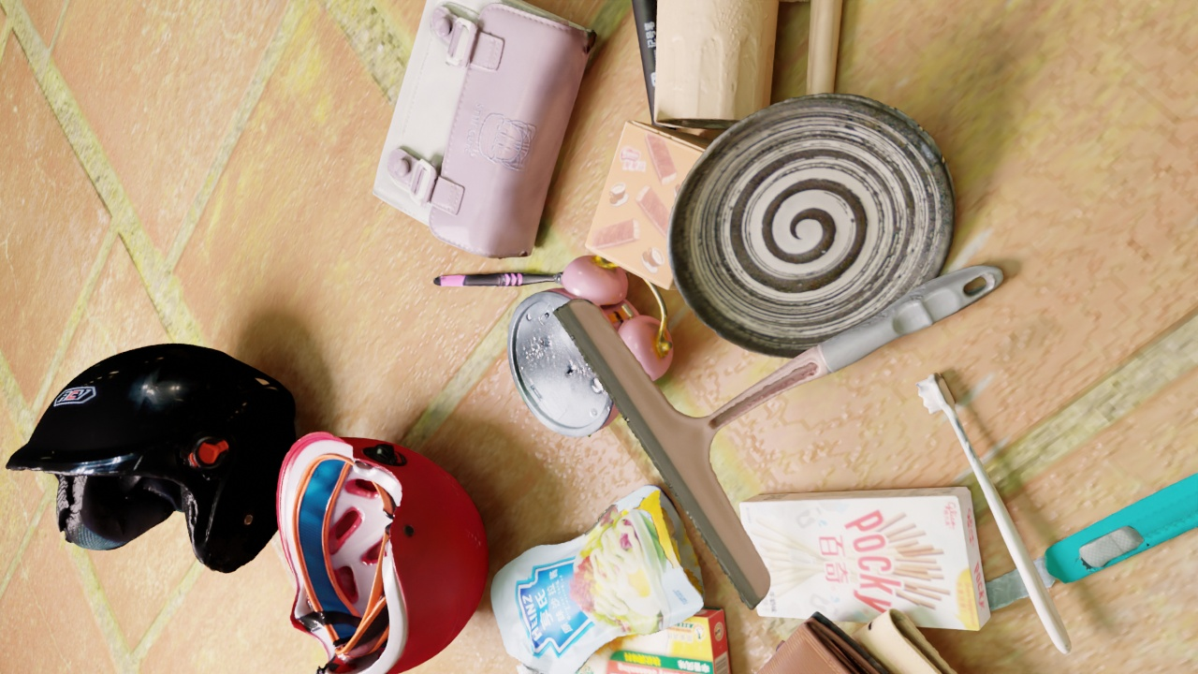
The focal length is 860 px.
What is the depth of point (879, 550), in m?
0.570
